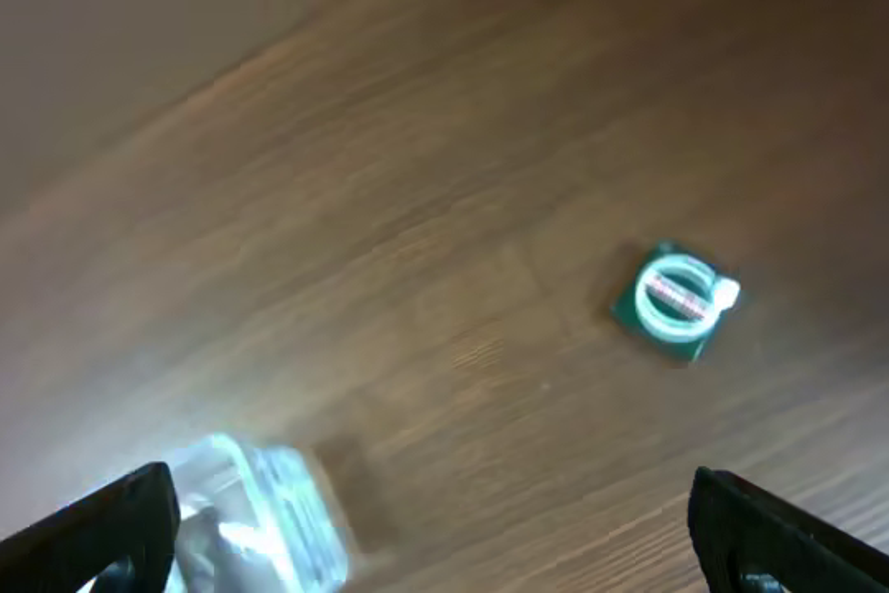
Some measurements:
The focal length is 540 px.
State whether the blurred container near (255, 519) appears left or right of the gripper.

Left

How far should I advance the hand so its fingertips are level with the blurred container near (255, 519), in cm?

Approx. 17.8 cm

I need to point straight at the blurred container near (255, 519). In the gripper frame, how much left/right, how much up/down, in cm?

Left by 12.4 cm, down by 20.3 cm

